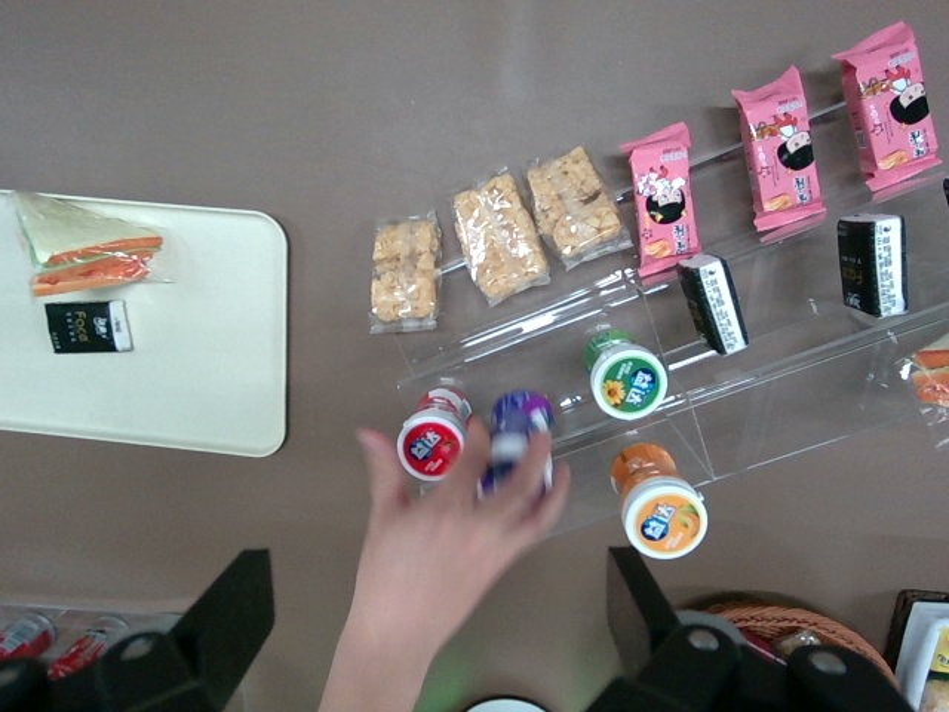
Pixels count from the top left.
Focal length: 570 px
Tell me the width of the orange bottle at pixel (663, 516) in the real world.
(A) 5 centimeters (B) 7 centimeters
(A)

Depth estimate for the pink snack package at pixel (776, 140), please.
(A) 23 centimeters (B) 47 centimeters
(B)

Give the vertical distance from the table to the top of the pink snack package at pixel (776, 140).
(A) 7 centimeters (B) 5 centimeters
(A)

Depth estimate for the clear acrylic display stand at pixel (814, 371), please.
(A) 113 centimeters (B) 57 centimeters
(B)

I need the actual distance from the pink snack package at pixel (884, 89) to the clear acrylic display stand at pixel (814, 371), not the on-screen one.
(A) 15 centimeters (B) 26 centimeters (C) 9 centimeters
(B)

